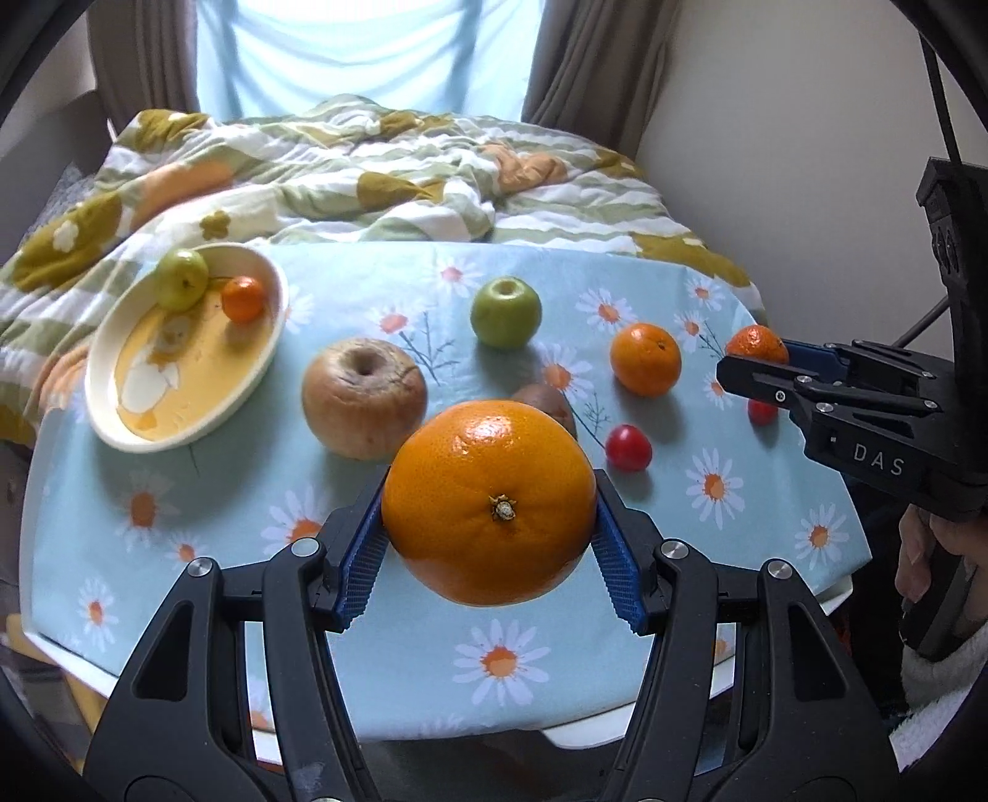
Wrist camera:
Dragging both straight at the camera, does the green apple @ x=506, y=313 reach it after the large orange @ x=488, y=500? yes
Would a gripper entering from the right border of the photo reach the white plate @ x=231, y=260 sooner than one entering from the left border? no
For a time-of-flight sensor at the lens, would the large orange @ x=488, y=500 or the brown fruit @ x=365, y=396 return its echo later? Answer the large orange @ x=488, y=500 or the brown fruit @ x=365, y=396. the brown fruit
